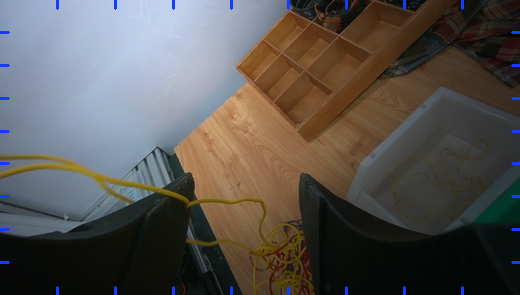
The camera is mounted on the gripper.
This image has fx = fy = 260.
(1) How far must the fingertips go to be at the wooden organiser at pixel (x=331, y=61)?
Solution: About 416mm from the wooden organiser at pixel (x=331, y=61).
